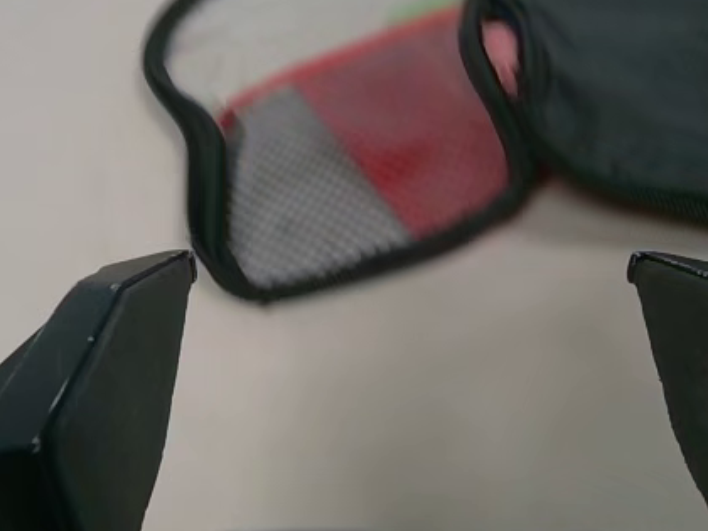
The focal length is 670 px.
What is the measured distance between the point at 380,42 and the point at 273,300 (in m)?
0.14

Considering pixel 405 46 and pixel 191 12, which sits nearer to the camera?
pixel 405 46

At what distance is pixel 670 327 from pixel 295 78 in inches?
8.31

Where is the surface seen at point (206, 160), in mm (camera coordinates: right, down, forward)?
(-55, -39, 244)

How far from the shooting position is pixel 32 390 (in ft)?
0.21

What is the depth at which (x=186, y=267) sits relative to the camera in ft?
0.34

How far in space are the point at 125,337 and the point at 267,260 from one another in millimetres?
138

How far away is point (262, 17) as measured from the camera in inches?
12.46

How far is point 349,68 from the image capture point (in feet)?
0.89

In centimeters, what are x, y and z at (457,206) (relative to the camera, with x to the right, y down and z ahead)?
(3.3, -1.9, 21.1)

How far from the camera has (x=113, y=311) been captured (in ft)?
0.24

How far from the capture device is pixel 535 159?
21.4 centimetres

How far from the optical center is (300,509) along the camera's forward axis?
12.6cm

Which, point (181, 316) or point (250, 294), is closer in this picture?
point (181, 316)

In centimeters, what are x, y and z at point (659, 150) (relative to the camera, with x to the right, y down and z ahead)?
(9.3, -3.5, 19.9)

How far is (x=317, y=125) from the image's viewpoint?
0.25m

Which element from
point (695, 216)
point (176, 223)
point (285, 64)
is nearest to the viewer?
point (695, 216)

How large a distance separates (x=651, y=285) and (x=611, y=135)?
4.73 inches

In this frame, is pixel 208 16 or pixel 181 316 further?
pixel 208 16

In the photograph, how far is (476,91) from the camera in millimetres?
244

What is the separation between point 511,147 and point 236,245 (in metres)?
0.10

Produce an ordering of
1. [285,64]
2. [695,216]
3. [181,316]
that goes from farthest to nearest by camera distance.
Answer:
[285,64]
[695,216]
[181,316]

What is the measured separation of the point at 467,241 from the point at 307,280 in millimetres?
50
